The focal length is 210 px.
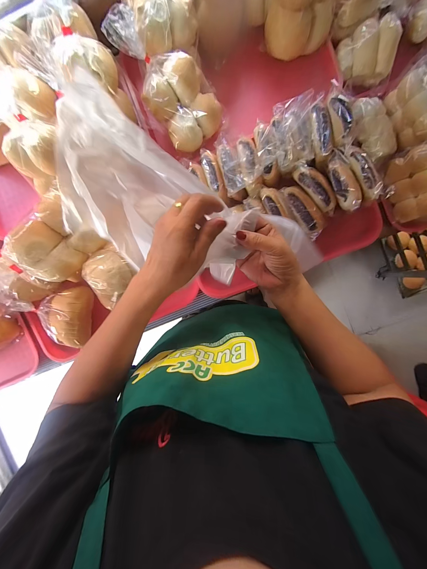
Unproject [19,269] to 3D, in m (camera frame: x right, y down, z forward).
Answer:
(-0.341, -0.027, 0.376)

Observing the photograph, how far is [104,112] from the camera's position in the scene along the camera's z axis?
23.8cm

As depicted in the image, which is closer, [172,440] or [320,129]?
[172,440]

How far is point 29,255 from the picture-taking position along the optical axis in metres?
0.351

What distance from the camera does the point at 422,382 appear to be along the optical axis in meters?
1.117

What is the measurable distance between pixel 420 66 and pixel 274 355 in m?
0.574

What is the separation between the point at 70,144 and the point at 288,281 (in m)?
0.348

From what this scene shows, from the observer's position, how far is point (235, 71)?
1.596 feet

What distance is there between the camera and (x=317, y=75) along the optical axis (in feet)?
1.489

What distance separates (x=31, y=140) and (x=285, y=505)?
0.576m

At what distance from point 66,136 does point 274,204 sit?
0.345 meters

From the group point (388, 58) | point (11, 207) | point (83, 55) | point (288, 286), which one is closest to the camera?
point (288, 286)

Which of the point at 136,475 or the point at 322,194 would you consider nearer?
the point at 136,475

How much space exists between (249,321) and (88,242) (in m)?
0.316

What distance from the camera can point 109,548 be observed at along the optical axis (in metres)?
0.143

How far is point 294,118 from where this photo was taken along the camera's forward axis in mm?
380

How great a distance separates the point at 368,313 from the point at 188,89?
127.9cm

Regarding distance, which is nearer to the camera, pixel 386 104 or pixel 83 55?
pixel 83 55

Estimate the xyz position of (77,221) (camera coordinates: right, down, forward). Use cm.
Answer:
(-22.7, -10.6, 35.8)

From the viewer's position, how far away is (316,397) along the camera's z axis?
0.681 ft

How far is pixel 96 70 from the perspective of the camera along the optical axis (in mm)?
365

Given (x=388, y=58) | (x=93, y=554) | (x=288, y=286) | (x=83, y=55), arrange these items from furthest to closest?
(x=388, y=58)
(x=83, y=55)
(x=288, y=286)
(x=93, y=554)

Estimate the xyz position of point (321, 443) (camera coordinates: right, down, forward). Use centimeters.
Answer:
(8.8, 12.9, 17.4)
